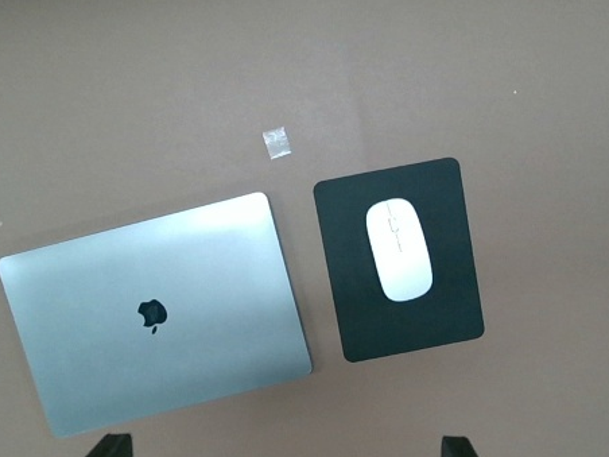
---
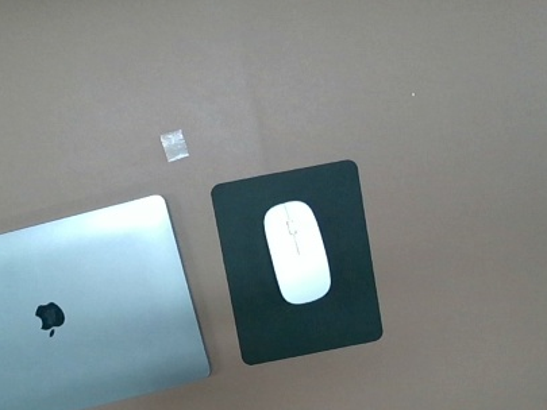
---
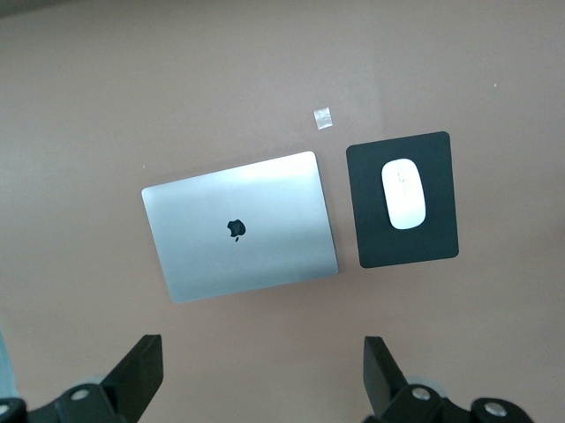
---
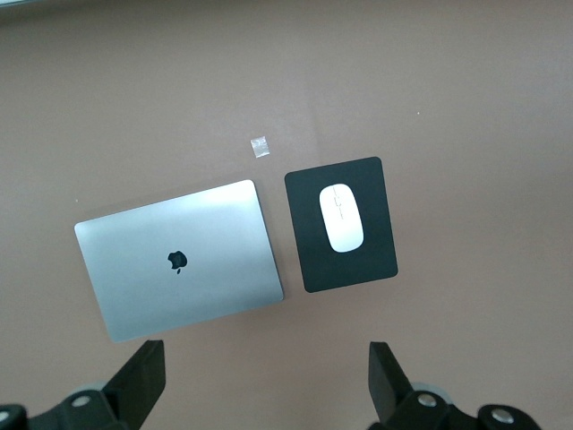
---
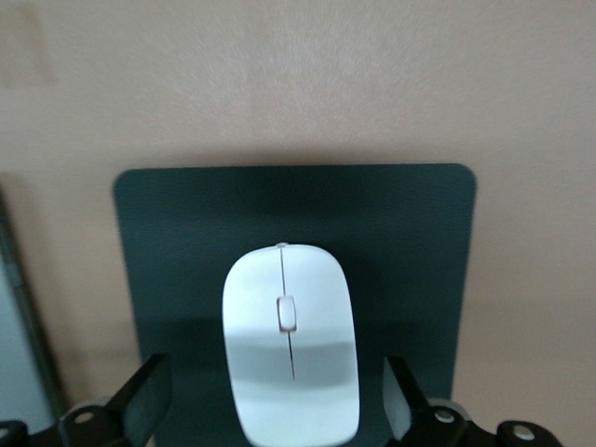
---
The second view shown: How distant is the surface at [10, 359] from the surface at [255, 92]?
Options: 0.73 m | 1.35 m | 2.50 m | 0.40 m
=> 0.40 m
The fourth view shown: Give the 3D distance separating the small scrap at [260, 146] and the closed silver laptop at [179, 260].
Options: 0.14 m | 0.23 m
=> 0.23 m
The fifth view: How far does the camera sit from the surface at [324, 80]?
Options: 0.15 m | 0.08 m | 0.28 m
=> 0.15 m
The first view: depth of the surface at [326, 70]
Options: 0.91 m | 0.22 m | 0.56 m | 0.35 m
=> 0.56 m
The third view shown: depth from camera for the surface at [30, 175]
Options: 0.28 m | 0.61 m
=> 0.61 m
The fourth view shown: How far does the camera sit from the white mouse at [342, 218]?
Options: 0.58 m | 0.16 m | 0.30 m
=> 0.58 m
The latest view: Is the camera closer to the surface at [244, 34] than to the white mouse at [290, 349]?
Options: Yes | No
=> Yes
